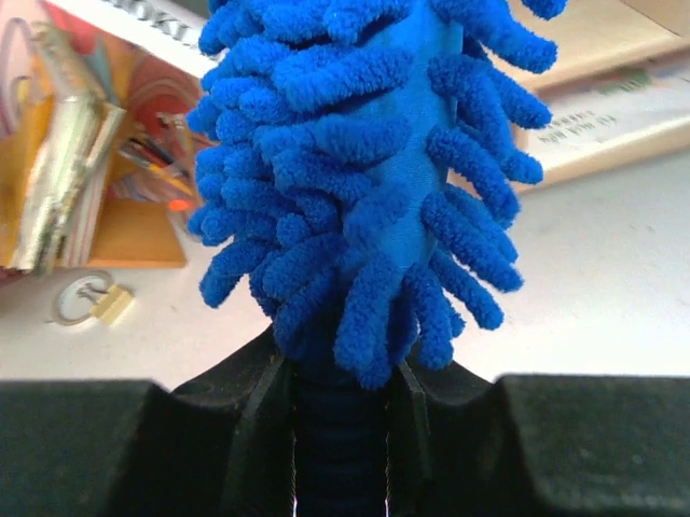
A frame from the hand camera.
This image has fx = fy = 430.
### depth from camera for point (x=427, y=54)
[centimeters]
8.7

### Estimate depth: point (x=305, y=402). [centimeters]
10.2

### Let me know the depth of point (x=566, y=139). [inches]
17.8

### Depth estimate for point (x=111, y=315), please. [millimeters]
589

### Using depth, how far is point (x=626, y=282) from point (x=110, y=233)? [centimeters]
67.7

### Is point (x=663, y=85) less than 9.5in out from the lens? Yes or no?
no

